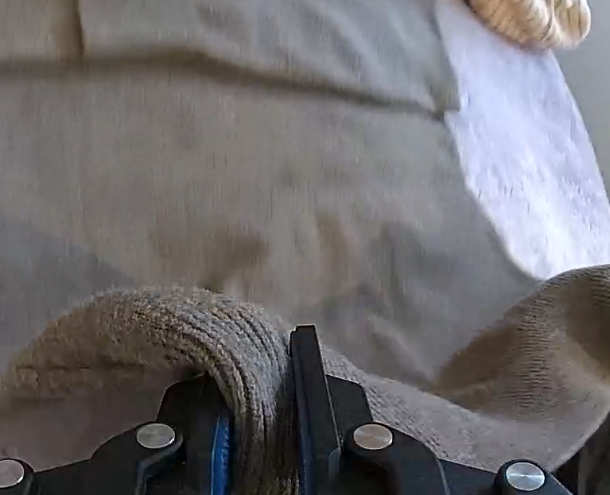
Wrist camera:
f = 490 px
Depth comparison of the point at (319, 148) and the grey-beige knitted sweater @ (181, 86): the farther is the point at (319, 148).
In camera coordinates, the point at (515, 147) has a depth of 0.570 m.
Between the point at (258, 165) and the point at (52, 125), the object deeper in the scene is the point at (258, 165).
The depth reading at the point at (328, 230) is 0.349 m.
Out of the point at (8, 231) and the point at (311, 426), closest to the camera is the point at (311, 426).
